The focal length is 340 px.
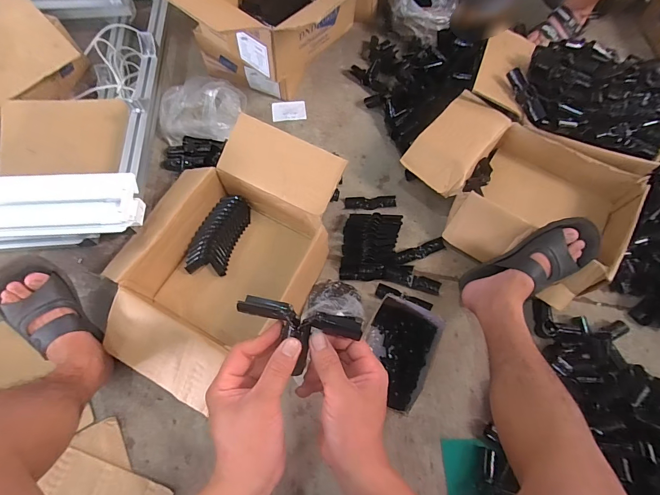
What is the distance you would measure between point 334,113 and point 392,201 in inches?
13.35

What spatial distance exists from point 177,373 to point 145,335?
0.092m

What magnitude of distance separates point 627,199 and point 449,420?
0.658 metres

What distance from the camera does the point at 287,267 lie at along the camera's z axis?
0.799 meters

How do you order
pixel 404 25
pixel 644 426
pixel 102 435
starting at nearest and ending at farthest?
pixel 644 426, pixel 102 435, pixel 404 25

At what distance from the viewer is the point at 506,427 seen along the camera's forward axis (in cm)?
49.2

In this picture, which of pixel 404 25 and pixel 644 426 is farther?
pixel 404 25

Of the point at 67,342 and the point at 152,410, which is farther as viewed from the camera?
the point at 152,410

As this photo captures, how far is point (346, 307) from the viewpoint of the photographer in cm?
73.2

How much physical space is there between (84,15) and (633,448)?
1706 mm

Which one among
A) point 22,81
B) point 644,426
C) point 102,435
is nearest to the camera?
point 644,426

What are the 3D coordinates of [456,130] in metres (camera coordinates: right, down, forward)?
(0.302, -0.281, 0.821)

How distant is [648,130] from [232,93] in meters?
1.024

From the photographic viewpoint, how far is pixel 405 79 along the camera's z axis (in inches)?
39.76

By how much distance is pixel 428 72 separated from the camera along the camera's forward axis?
3.357ft

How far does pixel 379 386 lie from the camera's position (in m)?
0.334

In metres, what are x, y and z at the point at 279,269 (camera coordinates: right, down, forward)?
(-0.119, 0.051, 0.800)

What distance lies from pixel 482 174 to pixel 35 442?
3.103 feet

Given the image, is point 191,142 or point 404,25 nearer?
point 191,142

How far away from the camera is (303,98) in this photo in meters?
1.045

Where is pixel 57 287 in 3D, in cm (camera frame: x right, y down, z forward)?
(-48.8, 7.1, 61.5)

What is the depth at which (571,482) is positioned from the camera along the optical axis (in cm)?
37.1

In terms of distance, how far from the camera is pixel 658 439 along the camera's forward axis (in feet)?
1.870
